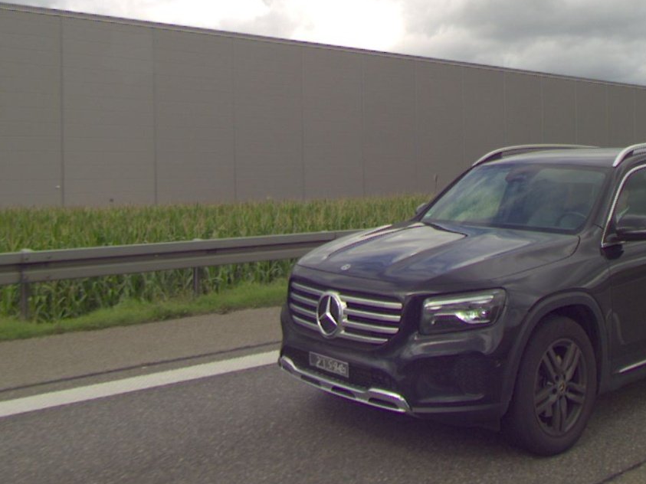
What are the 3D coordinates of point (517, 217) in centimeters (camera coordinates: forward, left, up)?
(628, -162, 20)

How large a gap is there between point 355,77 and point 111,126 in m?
25.2

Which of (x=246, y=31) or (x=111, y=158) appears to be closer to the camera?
(x=111, y=158)

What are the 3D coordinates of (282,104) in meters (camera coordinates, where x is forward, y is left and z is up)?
(67.67, 3.63, 11.89)

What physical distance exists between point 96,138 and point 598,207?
55.2 meters

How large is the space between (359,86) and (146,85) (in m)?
22.4

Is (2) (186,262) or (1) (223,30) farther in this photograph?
(1) (223,30)

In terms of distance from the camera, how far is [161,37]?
6006 centimetres

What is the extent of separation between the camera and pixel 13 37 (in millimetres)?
53191

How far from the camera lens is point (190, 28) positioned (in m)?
61.6

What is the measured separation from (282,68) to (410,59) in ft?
54.0

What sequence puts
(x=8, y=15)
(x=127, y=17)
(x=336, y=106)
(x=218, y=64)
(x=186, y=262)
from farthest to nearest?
1. (x=336, y=106)
2. (x=218, y=64)
3. (x=127, y=17)
4. (x=8, y=15)
5. (x=186, y=262)

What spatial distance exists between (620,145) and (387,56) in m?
70.6

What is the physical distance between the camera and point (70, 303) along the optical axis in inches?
591

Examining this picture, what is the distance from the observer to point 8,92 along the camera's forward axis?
53.3 metres

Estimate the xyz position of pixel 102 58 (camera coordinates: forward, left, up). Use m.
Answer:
(57.23, 16.72, 13.41)

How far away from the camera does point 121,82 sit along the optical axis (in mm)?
58327

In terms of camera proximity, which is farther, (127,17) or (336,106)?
(336,106)

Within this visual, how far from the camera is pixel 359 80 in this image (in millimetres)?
73693

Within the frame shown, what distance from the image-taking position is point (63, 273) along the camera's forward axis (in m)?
7.86

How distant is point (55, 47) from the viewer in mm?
55059

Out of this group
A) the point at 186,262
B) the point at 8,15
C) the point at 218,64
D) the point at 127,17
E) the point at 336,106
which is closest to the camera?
the point at 186,262

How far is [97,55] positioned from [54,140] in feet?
23.0
